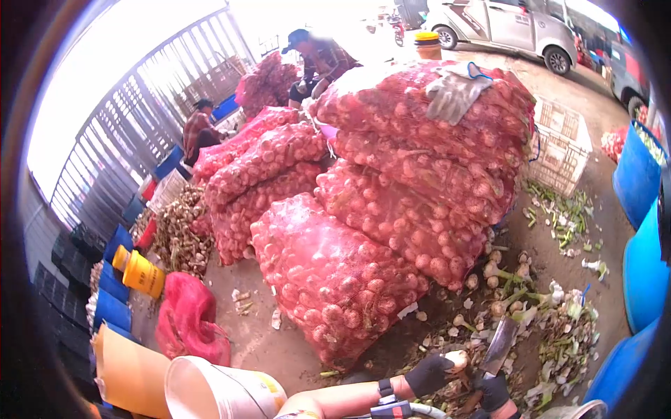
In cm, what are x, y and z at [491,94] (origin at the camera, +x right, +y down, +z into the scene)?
(31.1, -26.0, 34.2)

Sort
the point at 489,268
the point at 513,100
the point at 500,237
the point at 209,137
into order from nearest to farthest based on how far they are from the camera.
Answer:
the point at 513,100 → the point at 489,268 → the point at 500,237 → the point at 209,137

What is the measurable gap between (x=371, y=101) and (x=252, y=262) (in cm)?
88.1

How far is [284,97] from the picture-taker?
1.898 m

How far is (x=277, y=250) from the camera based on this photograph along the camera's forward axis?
72.0cm

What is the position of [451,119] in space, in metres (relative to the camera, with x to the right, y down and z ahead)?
(0.221, -0.204, 0.398)

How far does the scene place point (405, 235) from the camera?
2.163 ft

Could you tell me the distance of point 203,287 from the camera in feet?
2.677

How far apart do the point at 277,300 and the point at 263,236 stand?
24.9 centimetres

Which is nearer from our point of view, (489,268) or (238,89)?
(489,268)

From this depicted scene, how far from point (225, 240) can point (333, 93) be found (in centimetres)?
79.5

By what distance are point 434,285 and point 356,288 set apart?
11.32 inches

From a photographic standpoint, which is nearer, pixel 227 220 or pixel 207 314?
pixel 207 314

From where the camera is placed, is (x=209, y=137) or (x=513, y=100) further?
(x=209, y=137)

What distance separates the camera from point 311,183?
1043 millimetres

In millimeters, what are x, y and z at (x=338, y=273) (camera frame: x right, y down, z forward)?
(-32, 176, 602)

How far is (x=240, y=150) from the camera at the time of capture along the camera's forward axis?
117.7 centimetres

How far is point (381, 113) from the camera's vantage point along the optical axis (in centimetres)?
50.2

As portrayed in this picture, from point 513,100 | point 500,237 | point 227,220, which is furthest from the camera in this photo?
point 227,220

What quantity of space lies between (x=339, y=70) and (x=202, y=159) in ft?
3.381

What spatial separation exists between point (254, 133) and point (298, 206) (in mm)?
848

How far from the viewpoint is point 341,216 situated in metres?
0.803

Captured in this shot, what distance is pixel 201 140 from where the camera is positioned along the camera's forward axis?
65.57 inches
